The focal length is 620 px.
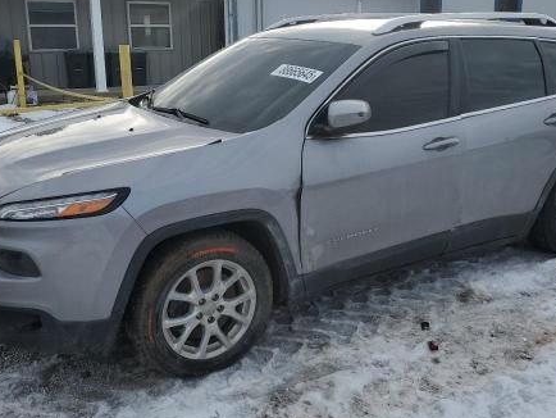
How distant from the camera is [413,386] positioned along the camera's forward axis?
3072mm

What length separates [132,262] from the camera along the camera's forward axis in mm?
2748

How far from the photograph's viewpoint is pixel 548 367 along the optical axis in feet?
10.7

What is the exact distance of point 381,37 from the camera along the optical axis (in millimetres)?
3534

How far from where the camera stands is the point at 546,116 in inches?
166

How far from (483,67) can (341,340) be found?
1.96m

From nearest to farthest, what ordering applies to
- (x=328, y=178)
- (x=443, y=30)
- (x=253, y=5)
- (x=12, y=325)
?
1. (x=12, y=325)
2. (x=328, y=178)
3. (x=443, y=30)
4. (x=253, y=5)

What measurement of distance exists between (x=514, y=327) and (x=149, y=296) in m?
2.17

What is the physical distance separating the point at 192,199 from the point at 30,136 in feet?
4.22

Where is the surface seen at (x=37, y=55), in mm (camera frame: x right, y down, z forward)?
(-6312, -4023, 16081)

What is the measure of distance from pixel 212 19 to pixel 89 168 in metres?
17.0

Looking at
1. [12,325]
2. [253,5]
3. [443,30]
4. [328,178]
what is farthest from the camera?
[253,5]

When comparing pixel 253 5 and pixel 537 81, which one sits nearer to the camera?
pixel 537 81

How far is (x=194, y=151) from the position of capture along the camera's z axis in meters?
2.97

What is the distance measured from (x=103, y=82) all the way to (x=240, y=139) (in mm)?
12615

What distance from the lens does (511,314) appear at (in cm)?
384

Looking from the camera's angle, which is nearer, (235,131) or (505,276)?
(235,131)

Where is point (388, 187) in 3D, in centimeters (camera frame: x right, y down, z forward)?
(61, -12, 344)

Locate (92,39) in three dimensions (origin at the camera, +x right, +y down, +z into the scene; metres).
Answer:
(-4.69, -4.30, 15.51)

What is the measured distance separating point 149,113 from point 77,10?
46.7 feet

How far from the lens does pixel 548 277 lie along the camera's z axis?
14.3 ft

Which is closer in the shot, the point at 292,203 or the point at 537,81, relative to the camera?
the point at 292,203

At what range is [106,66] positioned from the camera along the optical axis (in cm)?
1644
